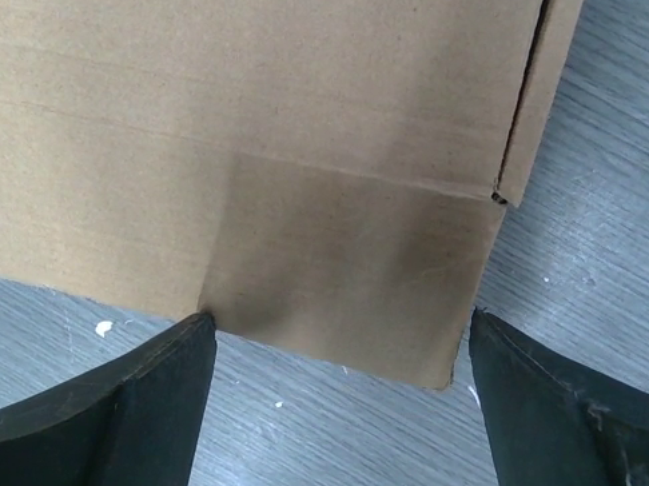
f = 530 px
Query: The cardboard at (250, 126): how far in front of the fingers, along the direction the hand points (millimeters)?
Result: 19 mm
Query: does the gripper need to shift right to line up with the cardboard at (250, 126)
Result: no
